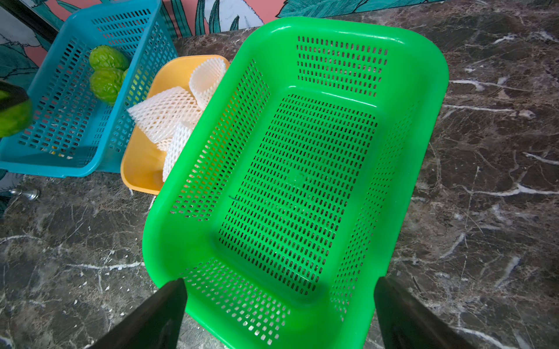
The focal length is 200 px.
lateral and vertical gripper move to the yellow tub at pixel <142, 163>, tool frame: 0.247 m left, then 0.047 m down.
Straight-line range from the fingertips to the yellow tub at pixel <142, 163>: 0.367 m.
